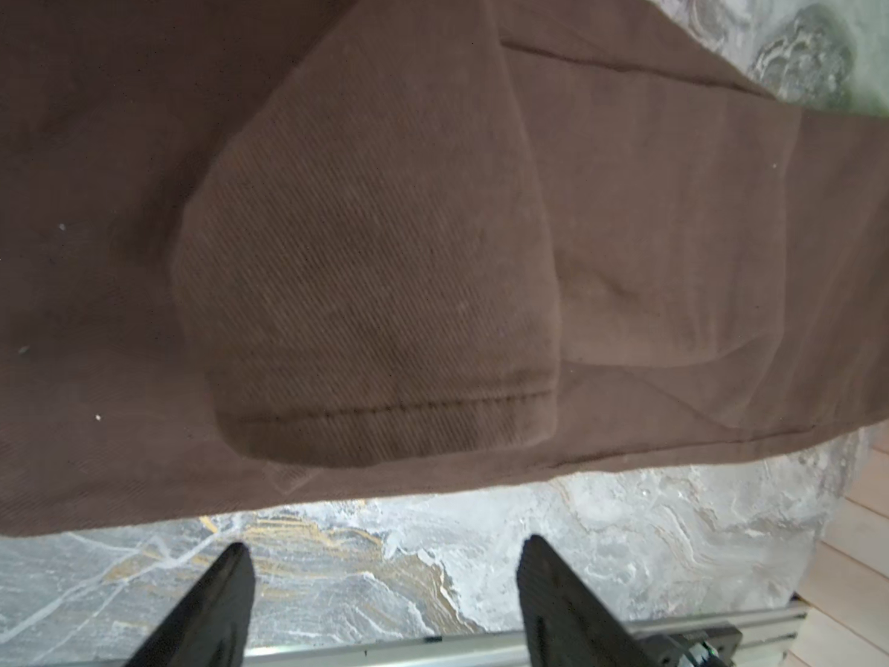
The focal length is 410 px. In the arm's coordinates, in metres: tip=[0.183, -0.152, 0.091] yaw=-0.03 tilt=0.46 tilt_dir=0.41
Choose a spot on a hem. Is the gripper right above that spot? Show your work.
Hem: at (382, 422)
Where the gripper would land: (300, 417)
Offset right in the image ~ 0.005 m
Offset up in the image ~ 0.028 m
Image right, in the arm's axes = (cos(yaw), sin(yaw)) = (cos(-0.03), sin(-0.03)) = (1.000, -0.030)
Image up, in the arm's axes = (-sin(yaw), cos(yaw)) = (0.030, 1.000)
Move = offset right * image right + offset up * image up = 0.005 * (1.000, -0.030) + 0.028 * (0.030, 1.000) = (0.006, 0.028) m
Goal = tip + move = (0.183, -0.152) + (0.006, 0.028) = (0.189, -0.124) m
Length of the move = sqrt(0.006**2 + 0.028**2) = 0.029 m
Lined up (within 0.02 m)? 0.029 >= 0.02, so no
